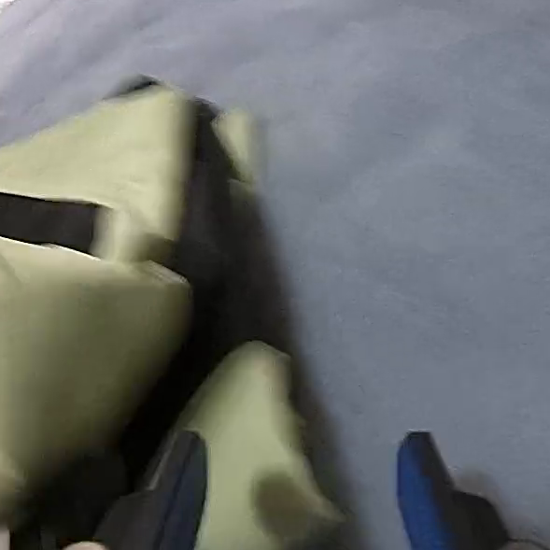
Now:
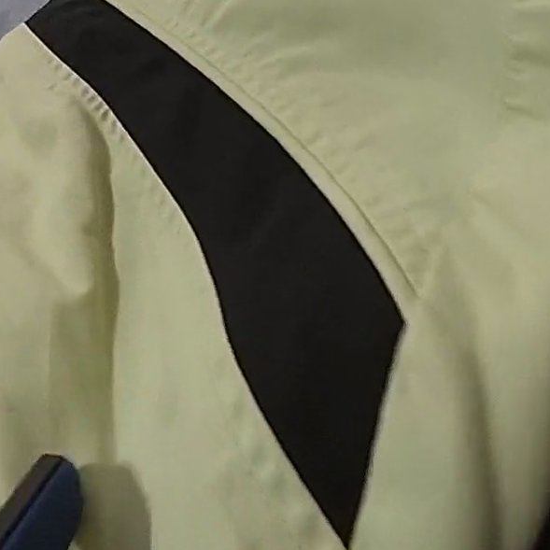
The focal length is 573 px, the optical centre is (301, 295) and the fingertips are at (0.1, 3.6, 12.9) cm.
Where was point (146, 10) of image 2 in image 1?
[13, 186]
